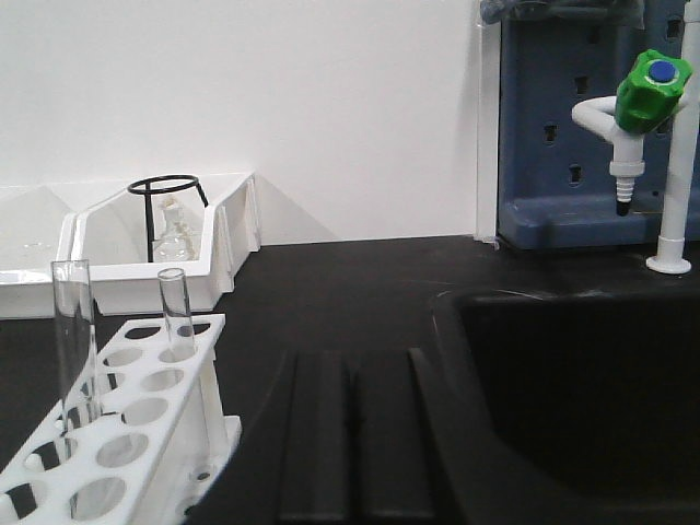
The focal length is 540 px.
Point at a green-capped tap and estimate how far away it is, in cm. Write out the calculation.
Location: (650, 93)
Endpoints: (624, 80), (675, 105)
Apparent size = sqrt((675 - 624)**2 + (105 - 80)**2) = 57 px
Real size ~ 3.7 cm
Depth = focal length * real size / apparent size = 540 * 3.7 / 57 = 35.1 cm
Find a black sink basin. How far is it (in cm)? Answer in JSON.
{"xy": [582, 382], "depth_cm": 59.3}
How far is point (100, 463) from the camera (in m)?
0.245
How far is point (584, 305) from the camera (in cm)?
56.6
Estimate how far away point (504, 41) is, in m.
0.666
